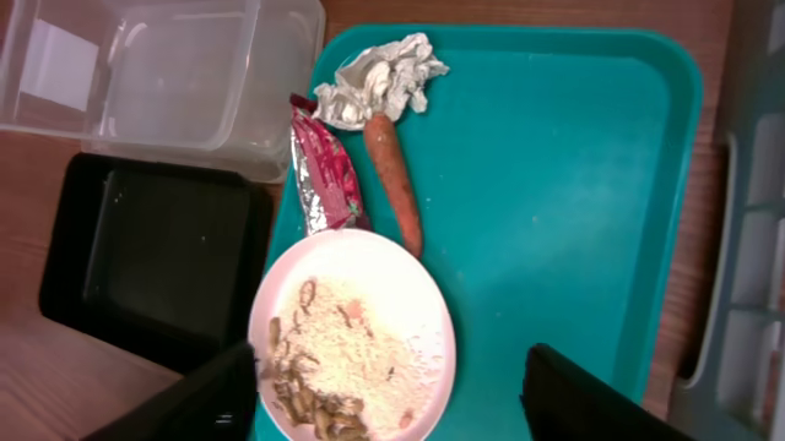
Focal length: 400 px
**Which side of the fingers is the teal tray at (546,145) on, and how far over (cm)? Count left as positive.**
-11.7

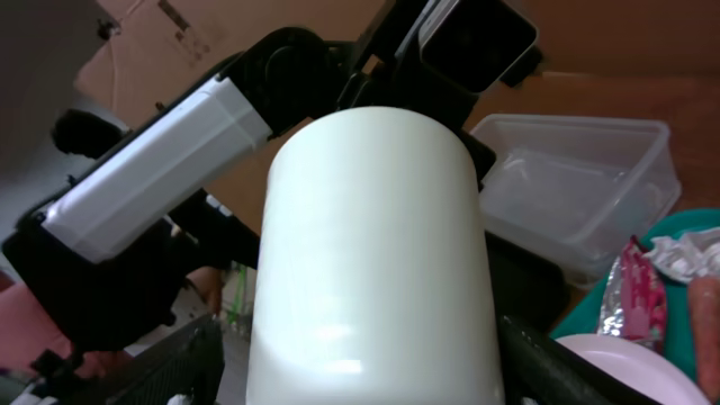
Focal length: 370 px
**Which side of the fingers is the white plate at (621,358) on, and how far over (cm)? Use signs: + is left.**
-26.9

